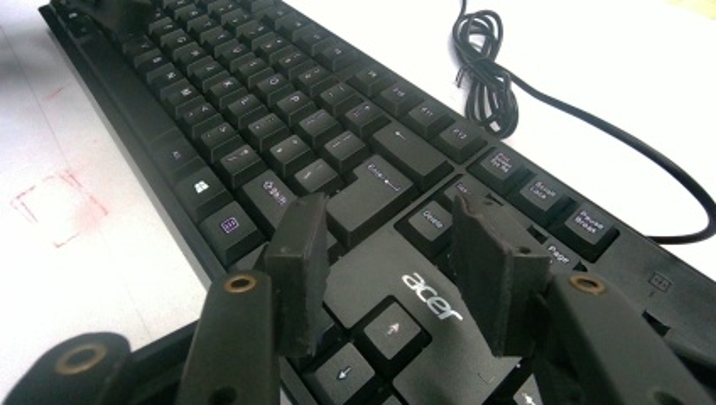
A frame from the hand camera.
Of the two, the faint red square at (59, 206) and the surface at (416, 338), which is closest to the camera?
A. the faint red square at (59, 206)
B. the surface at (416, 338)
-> B
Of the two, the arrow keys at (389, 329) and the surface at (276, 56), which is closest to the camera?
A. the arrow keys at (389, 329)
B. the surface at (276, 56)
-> A
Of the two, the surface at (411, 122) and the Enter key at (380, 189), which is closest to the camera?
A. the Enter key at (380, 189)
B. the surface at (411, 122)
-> A
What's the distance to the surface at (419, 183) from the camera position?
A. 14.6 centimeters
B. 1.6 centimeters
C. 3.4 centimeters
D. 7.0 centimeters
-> A
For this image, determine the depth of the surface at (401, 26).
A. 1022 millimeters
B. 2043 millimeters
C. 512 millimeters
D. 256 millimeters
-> D
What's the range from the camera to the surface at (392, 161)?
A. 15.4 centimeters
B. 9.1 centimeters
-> A
